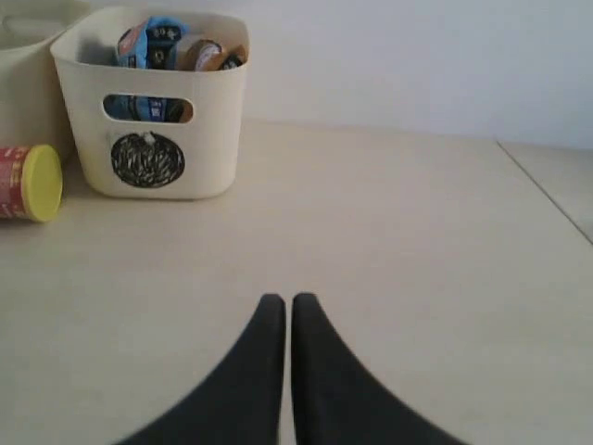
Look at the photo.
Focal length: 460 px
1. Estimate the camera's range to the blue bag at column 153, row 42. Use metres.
That's 0.511 metres.
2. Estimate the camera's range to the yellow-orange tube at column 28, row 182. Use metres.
That's 0.395 metres.
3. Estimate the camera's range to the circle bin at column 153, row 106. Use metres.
That's 0.456 metres.
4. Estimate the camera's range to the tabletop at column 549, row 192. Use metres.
That's 0.587 metres.
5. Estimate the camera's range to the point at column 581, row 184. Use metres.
That's 0.614 metres.
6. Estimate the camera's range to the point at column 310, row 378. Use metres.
That's 0.078 metres.
